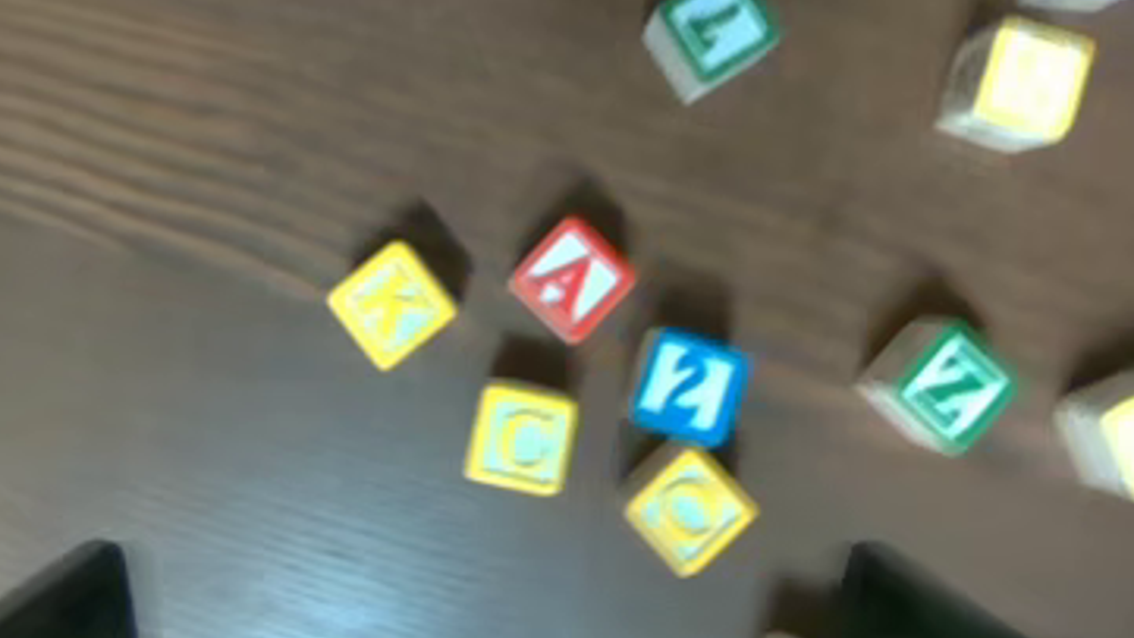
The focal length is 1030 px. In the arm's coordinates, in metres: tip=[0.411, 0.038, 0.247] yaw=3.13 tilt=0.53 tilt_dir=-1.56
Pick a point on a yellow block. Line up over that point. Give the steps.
Yellow block: pixel (523, 432)
Where the gripper would land: (474, 391)
Error right in the picture ≈ 0.016 m
Error up in the picture ≈ -0.010 m
Picture right, in the arm's axes = (cos(yaw), sin(yaw)) = (cos(3.13), sin(3.13)) = (-1.000, 0.012)
Picture up, in the arm's axes = (-sin(yaw), cos(yaw)) = (-0.012, -1.000)
Move = error right · picture right + error up · picture up = 0.016 · (-1.000, 0.012) + (-0.010) · (-0.012, -1.000) = (-0.016, 0.010) m
Goal = tip + move = (0.411, 0.038) + (-0.016, 0.010) = (0.395, 0.048) m
Length of the move = √((-0.016)² + 0.010²) = 0.019 m
Already lined up (within 0.02 m)? 0.019 < 0.02, so yes
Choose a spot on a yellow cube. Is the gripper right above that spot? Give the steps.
Yellow cube: pixel (391, 303)
Where the gripper would land: (474, 391)
Error right in the picture ≈ -0.026 m
Error up in the picture ≈ 0.030 m
Picture right, in the arm's axes = (cos(yaw), sin(yaw)) = (cos(3.13), sin(3.13)) = (-1.000, 0.012)
Picture up, in the arm's axes = (-sin(yaw), cos(yaw)) = (-0.012, -1.000)
Move = error right · picture right + error up · picture up = -0.026 · (-1.000, 0.012) + 0.030 · (-0.012, -1.000) = (0.026, -0.030) m
Goal = tip + move = (0.411, 0.038) + (0.026, -0.030) = (0.437, 0.008) m
Length of the move = √(0.026² + (-0.030)²) = 0.040 m
Lined up (within 0.02 m)? 0.040 ≥ 0.02, so no
